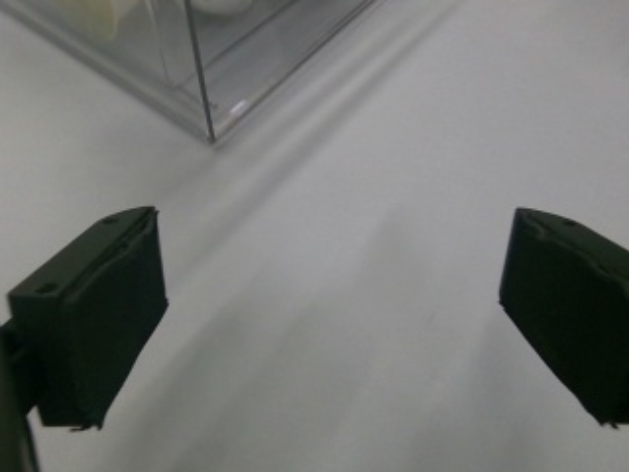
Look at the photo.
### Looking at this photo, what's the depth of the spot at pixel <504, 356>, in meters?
0.13 meters

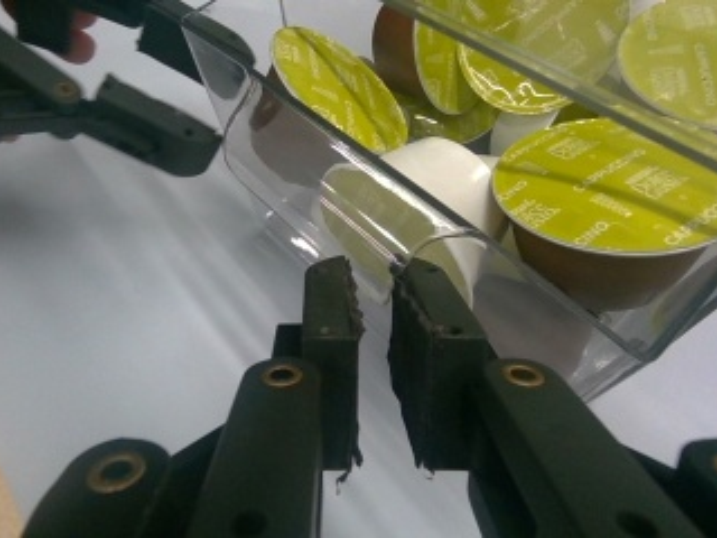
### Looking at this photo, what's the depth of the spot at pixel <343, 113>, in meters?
0.16 meters

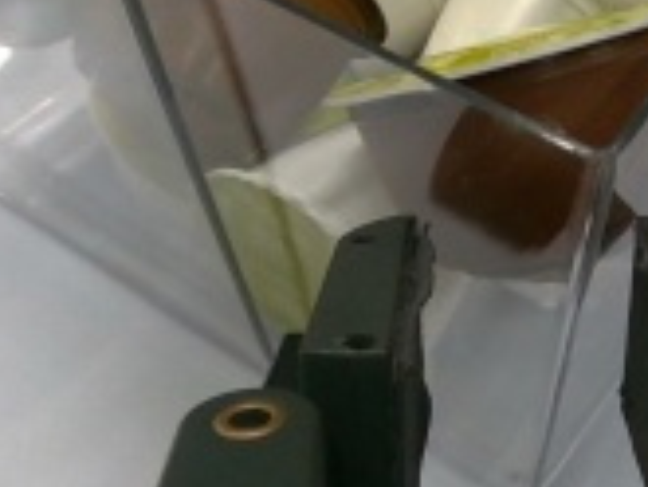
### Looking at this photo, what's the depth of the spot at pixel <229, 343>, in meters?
0.19 meters

